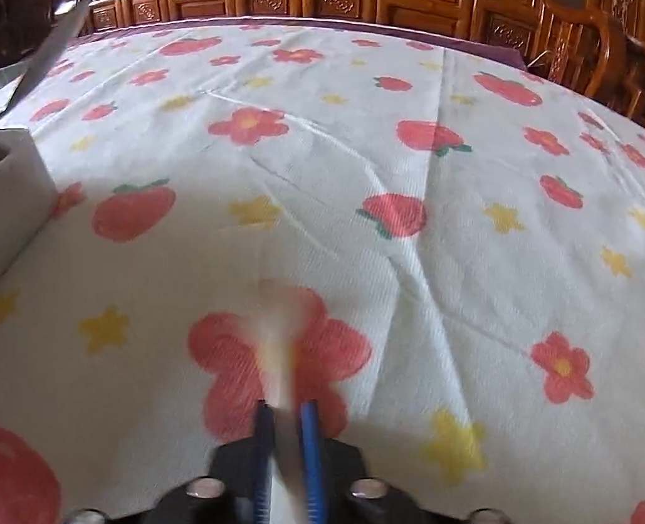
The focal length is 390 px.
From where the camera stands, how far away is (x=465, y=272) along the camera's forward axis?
17.2 centimetres

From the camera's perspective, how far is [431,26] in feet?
2.998

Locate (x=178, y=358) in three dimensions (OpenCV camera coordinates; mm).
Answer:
(-55, 36, 137)

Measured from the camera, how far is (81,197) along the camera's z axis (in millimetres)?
206

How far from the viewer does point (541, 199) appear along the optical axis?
220mm

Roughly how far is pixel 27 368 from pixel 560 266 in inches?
10.47

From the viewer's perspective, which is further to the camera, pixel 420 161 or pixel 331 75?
pixel 331 75

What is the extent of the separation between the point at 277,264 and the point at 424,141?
14.7cm

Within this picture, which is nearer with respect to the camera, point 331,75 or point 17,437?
point 17,437

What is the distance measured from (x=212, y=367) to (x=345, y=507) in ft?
0.267

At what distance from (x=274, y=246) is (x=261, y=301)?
32 millimetres

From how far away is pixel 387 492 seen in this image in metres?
0.072

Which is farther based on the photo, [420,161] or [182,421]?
[420,161]

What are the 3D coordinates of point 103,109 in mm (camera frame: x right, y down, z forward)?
(-198, -151, 299)

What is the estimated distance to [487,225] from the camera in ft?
0.642

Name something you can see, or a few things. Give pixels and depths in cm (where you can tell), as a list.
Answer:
- spoon (54, 47)
- cream plastic fork (279, 330): 14.7 cm

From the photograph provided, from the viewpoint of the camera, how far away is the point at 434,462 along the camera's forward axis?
114 mm

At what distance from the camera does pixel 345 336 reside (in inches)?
5.78
